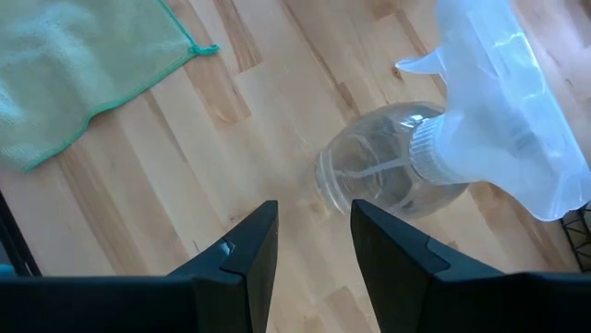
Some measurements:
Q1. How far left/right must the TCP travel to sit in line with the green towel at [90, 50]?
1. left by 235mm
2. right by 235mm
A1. 1.

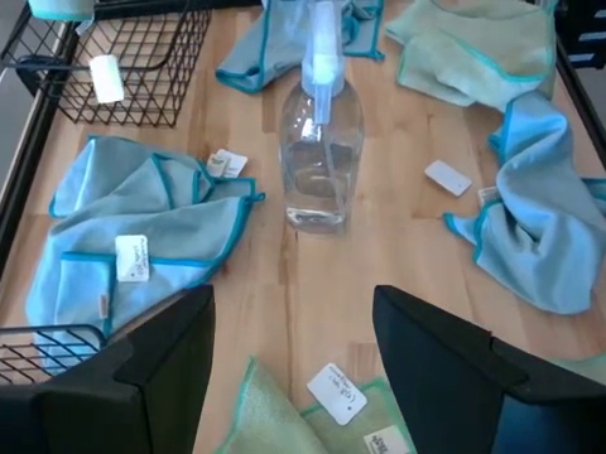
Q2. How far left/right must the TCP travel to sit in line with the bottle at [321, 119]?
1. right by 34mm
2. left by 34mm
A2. 1.

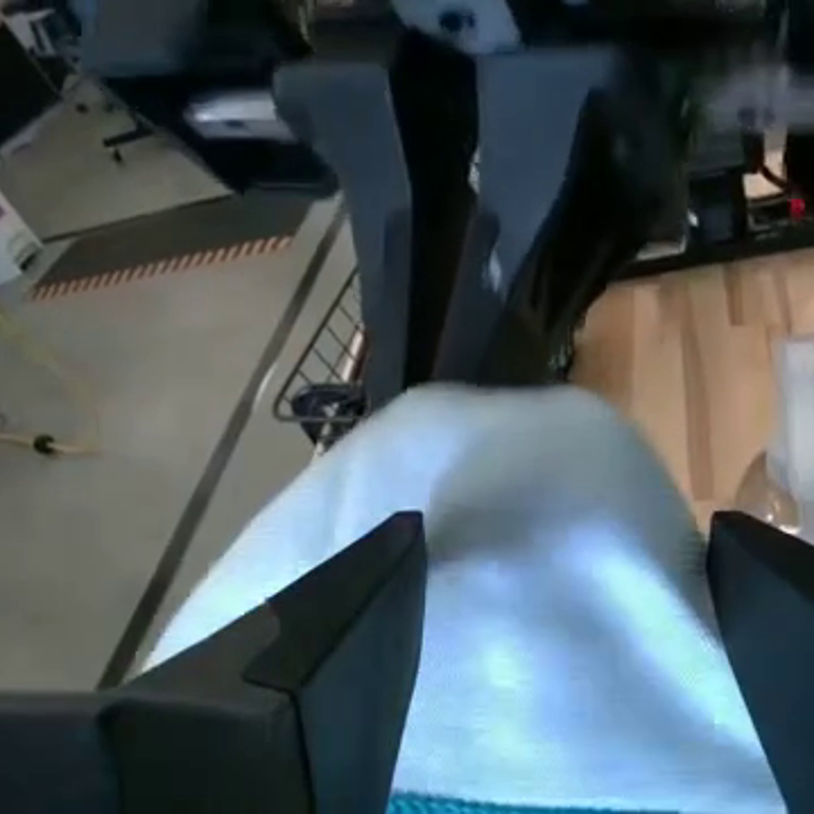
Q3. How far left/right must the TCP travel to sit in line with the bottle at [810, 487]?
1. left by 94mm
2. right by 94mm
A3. 2.

